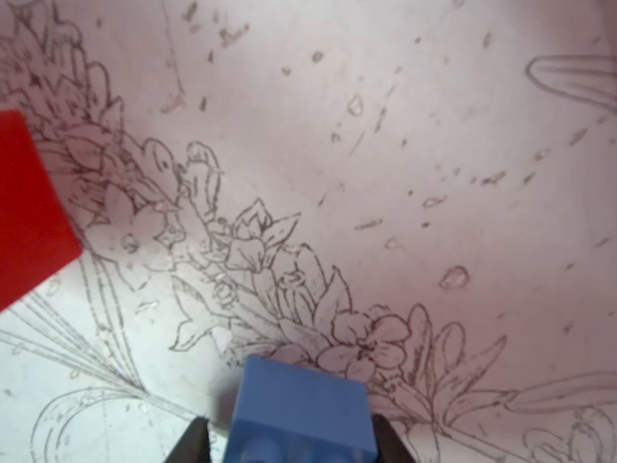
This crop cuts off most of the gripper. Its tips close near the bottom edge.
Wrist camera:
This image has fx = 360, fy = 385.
Right now, the short blue brick located at column 299, row 459 is 2.3 centimetres from the gripper tips.
